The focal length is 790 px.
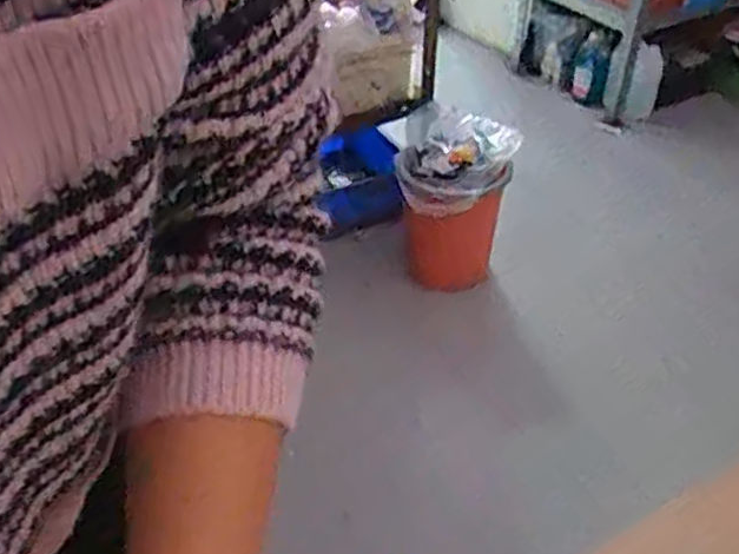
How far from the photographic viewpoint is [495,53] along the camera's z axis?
2658 millimetres

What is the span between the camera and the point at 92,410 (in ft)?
0.81

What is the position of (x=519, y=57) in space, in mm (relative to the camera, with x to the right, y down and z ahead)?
(473, -686, 2587)

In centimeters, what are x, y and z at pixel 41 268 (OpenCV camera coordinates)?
(-8.4, -0.2, 20.0)

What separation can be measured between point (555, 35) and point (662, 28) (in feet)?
1.04

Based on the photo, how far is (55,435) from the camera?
0.784 feet

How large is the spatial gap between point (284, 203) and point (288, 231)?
11 millimetres

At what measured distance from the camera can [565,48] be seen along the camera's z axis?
2430 millimetres

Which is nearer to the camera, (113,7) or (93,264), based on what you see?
(113,7)

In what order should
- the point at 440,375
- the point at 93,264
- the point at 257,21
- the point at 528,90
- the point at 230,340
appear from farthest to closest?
the point at 528,90 > the point at 440,375 > the point at 230,340 > the point at 257,21 > the point at 93,264

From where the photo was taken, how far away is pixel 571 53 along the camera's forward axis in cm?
241.8

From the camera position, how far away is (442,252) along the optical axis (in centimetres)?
168.4

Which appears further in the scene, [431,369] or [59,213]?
[431,369]

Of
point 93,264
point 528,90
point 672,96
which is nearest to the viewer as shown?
point 93,264

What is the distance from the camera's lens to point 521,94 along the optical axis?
2.58 metres

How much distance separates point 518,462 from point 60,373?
171.4 cm

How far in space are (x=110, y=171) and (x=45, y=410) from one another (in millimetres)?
79

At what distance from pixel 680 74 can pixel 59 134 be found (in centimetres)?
229.1

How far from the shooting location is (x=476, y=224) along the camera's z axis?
5.659 ft

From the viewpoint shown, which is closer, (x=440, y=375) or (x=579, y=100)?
(x=440, y=375)

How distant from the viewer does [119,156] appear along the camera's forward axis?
197 mm

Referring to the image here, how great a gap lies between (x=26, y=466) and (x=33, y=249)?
78 mm

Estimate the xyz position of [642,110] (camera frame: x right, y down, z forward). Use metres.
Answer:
(0.774, -0.463, 2.309)
